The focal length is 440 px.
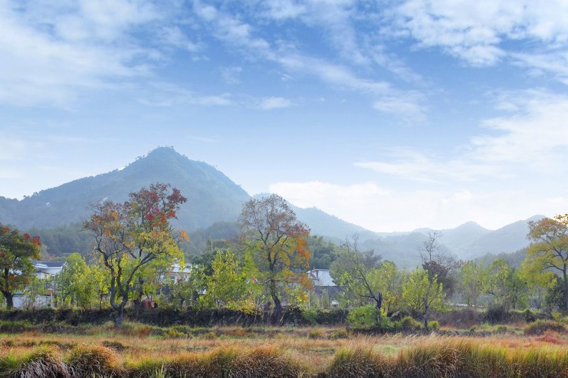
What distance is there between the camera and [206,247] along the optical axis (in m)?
63.1

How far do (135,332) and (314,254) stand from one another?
55471 mm

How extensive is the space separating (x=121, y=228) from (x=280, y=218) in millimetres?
9881

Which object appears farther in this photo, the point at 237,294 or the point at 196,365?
the point at 237,294

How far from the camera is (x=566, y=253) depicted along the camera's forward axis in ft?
129

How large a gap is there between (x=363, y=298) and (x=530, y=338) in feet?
37.2

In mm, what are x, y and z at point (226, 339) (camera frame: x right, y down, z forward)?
(-2706, 7075, 20596)

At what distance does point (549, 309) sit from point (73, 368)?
37.7 metres

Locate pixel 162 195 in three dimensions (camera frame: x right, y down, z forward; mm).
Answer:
(-7458, 439, 27019)

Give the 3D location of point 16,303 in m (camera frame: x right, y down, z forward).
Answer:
(-29.49, 12.61, 48.31)

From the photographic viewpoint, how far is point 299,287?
96.7 ft

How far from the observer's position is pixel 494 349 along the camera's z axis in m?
12.1

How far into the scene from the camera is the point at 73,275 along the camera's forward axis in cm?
3021

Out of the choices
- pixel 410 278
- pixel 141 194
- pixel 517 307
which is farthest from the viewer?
pixel 517 307

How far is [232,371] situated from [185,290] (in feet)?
66.7

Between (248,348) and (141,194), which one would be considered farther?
(141,194)

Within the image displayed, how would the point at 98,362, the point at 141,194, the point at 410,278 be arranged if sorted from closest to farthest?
the point at 98,362, the point at 141,194, the point at 410,278

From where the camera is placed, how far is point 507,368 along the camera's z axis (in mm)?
11667

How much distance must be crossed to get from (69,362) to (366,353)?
7.70 metres

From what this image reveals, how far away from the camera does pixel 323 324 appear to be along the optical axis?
2841 cm

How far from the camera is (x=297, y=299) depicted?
29.4 m

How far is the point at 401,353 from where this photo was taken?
1217cm

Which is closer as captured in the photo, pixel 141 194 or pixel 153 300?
pixel 141 194
